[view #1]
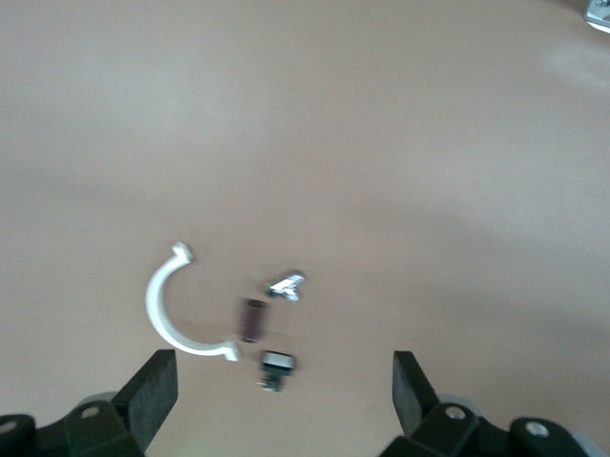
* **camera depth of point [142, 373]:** 129mm
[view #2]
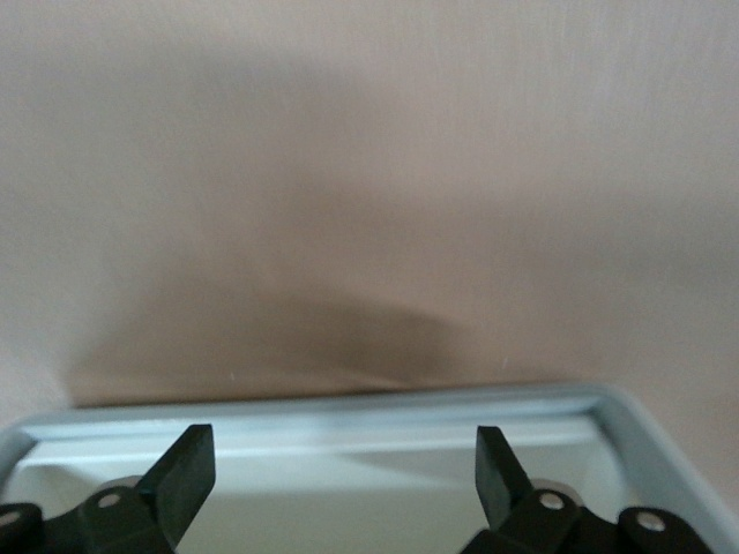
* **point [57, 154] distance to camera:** 169mm
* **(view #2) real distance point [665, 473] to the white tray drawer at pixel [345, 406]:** 127mm
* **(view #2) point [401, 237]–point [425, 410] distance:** 77mm
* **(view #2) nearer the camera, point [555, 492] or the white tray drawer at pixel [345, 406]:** point [555, 492]
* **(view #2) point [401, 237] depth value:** 176mm
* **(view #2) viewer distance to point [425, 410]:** 195mm
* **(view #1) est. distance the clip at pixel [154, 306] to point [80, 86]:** 335mm
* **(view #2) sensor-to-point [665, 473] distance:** 164mm
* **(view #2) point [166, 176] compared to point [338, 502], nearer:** point [166, 176]
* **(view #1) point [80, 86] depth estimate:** 516mm
